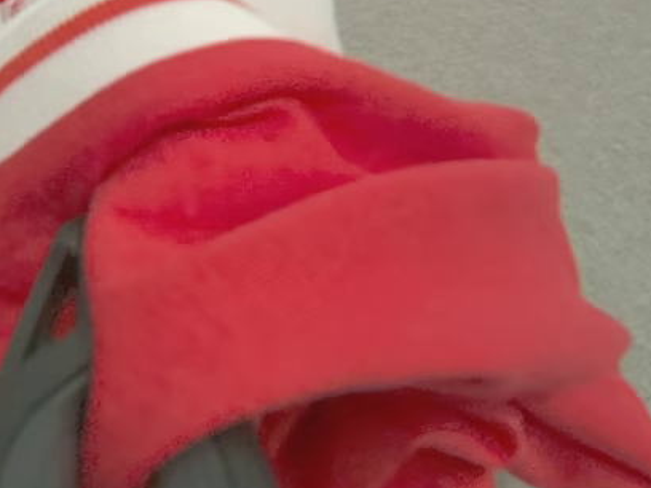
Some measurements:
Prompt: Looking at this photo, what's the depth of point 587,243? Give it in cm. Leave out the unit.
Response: 28.2

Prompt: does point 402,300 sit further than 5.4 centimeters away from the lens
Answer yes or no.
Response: yes

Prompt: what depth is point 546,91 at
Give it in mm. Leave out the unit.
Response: 343

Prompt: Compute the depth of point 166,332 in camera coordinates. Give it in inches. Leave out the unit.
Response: 2.9

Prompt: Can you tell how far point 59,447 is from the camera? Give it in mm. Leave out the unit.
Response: 67

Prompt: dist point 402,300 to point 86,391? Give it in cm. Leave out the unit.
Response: 3.5

